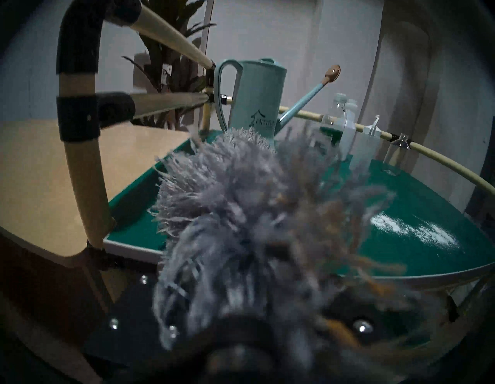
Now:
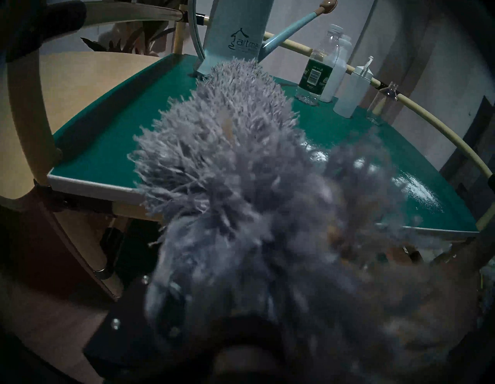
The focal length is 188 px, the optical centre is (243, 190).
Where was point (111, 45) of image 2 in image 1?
[145, 119]
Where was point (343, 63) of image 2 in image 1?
[352, 124]
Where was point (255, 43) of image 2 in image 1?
[271, 120]
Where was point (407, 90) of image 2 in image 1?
[421, 135]
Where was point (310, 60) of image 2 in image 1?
[321, 127]
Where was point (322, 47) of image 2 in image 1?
[330, 114]
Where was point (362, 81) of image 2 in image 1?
[372, 139]
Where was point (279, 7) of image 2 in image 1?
[290, 77]
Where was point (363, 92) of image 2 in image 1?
[375, 149]
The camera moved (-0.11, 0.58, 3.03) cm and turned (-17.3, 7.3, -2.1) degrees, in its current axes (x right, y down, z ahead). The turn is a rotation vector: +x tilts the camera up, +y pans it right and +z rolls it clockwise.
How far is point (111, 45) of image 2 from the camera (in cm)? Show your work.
Match in image 1: (145, 119)
Lens distortion: too large to triangulate
Depth by eye ≈ 95.3 cm
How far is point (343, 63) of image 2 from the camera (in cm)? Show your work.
Match in image 1: (352, 124)
Lens distortion: too large to triangulate
Depth by eye ≈ 45.7 cm
